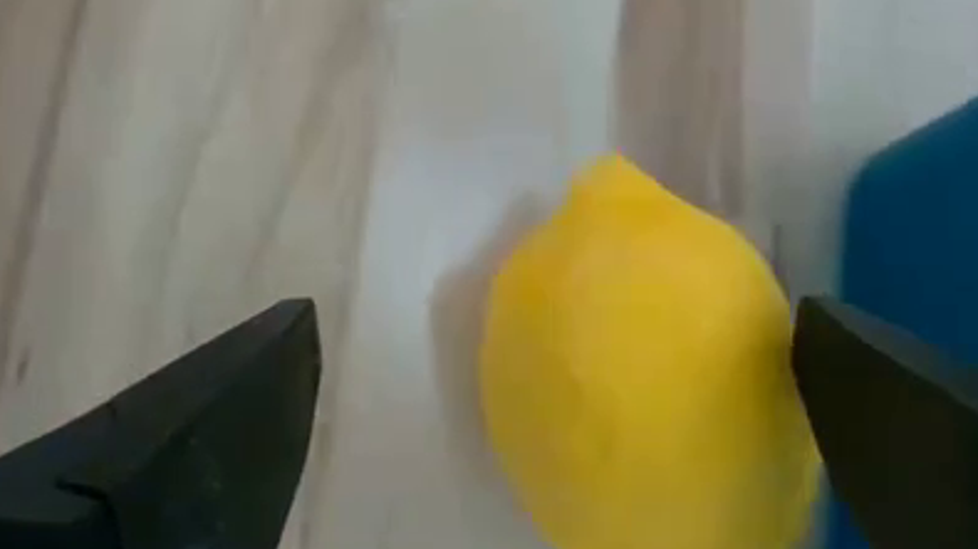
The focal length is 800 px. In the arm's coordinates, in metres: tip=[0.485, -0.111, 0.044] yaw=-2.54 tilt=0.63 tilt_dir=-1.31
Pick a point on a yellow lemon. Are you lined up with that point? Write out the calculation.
Yellow lemon: pixel (647, 419)
Where the gripper would land if lowered straight down: (553, 342)
Error right in the picture ≈ 0.011 m
Error up in the picture ≈ -0.011 m
Picture right, in the arm's axes = (cos(yaw), sin(yaw)) = (cos(-2.54), sin(-2.54)) = (-0.824, -0.566)
Picture up, in the arm's axes = (-sin(yaw), cos(yaw)) = (0.566, -0.824)
Move = error right * picture right + error up * picture up = 0.011 * (-0.824, -0.566) + (-0.011) * (0.566, -0.824) = (-0.015, 0.003) m
Target = tip + move = (0.485, -0.111) + (-0.015, 0.003) = (0.470, -0.108) m
Distance to move = sqrt((-0.015)^2 + 0.003^2) = 0.015 m
Lined up (within 0.02 m)? 0.015 < 0.02, so yes
